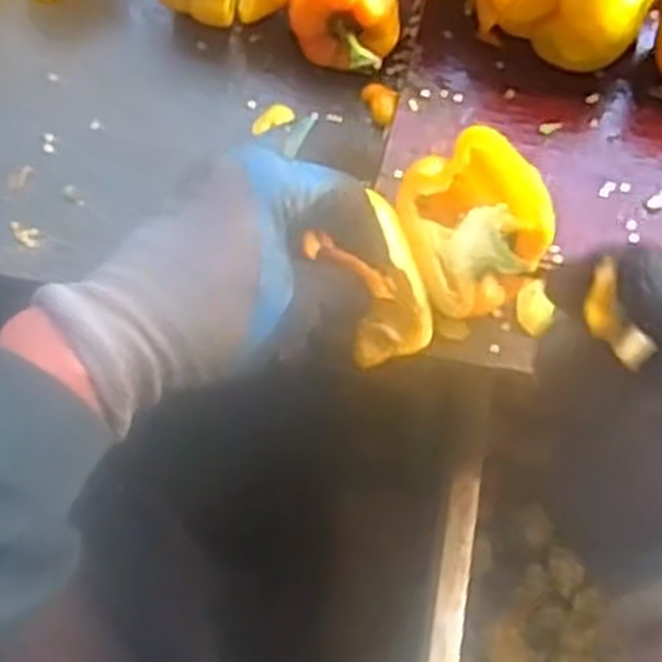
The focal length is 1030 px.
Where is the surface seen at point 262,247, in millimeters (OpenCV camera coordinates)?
(-26, -32, 388)

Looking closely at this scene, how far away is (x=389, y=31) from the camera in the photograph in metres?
0.536

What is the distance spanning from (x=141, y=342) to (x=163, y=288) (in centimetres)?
2.2

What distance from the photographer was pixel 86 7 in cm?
58.0

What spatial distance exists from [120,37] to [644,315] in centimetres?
34.3

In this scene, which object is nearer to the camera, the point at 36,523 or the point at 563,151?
the point at 36,523

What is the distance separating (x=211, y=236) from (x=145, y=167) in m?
0.165

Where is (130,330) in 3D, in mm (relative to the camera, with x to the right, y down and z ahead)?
(-72, 0, 373)

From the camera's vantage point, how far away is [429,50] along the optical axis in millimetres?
555

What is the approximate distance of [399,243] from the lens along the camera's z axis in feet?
1.621

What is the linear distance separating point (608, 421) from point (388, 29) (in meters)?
0.247

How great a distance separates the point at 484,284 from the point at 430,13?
0.558 ft

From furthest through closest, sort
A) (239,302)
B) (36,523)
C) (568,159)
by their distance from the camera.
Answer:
(568,159) > (239,302) > (36,523)

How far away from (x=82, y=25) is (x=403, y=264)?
236 millimetres

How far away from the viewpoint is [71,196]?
52.7 cm

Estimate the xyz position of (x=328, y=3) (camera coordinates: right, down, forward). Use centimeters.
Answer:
(-0.1, -16.8, 52.1)

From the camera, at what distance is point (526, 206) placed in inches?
18.46

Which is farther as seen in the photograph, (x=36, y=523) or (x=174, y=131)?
(x=174, y=131)

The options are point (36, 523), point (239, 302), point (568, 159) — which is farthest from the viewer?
point (568, 159)

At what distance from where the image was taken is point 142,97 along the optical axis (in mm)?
552

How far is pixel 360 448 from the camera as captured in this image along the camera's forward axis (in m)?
0.777

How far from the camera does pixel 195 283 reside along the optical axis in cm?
38.1
